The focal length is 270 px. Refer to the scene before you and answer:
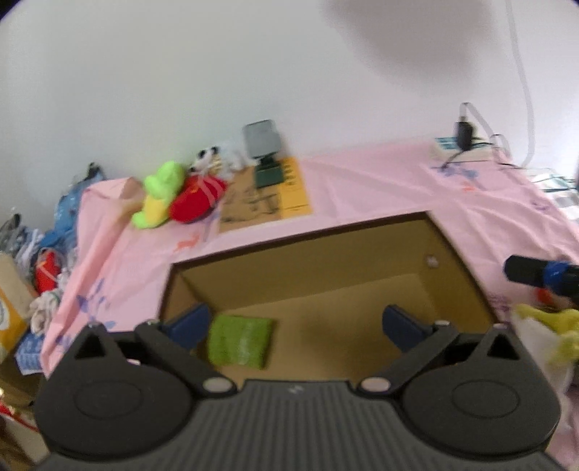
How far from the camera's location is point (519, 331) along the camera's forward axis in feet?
0.82

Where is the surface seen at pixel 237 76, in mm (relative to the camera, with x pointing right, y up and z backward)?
(-134, 368, -517)

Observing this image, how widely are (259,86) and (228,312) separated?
48.6 cm

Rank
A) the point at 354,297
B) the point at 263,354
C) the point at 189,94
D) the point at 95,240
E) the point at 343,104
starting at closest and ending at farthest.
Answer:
the point at 263,354 → the point at 354,297 → the point at 95,240 → the point at 189,94 → the point at 343,104

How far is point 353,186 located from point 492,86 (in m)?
0.56

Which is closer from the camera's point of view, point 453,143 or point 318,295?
point 318,295

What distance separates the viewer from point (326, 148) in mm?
659

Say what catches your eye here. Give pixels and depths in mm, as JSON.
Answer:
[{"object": "phone stand", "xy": [266, 152], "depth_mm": 572}, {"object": "brown-and-orange book", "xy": [268, 196], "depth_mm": 548}, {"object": "small panda plush", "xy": [206, 158], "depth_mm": 571}, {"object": "open cardboard box", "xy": [326, 254], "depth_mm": 316}, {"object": "green plush", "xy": [159, 194], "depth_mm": 513}, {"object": "pink cloth", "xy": [362, 181], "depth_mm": 549}]

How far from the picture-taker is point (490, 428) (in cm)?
3.4

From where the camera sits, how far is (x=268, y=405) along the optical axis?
5.2 centimetres

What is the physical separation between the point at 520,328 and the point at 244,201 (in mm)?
541

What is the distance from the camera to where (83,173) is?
0.58 m

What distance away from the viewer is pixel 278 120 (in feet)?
1.97

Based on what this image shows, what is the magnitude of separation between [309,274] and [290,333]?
7.9cm

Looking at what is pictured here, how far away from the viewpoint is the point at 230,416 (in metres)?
0.05

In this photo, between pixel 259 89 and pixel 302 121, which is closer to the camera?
pixel 259 89

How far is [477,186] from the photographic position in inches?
18.89

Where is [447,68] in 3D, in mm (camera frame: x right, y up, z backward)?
(393, 446, -513)
